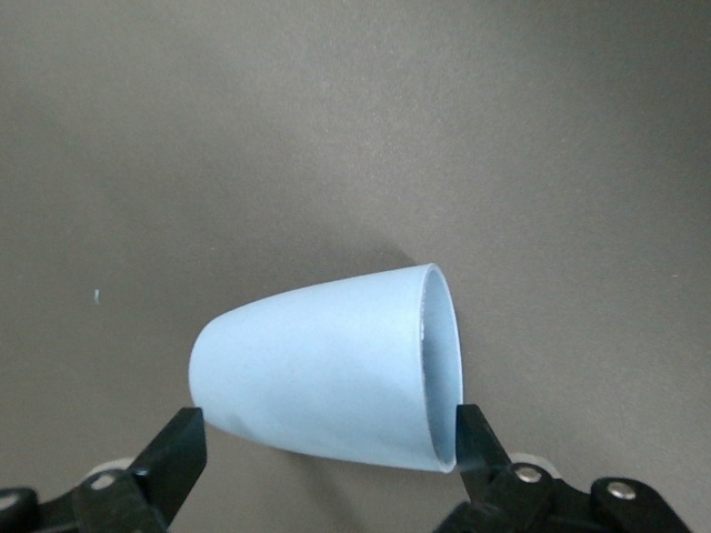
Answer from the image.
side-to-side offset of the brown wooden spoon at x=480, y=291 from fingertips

Not in frame.

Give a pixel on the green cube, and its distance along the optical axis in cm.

Not in frame.

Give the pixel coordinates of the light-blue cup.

x=322, y=372

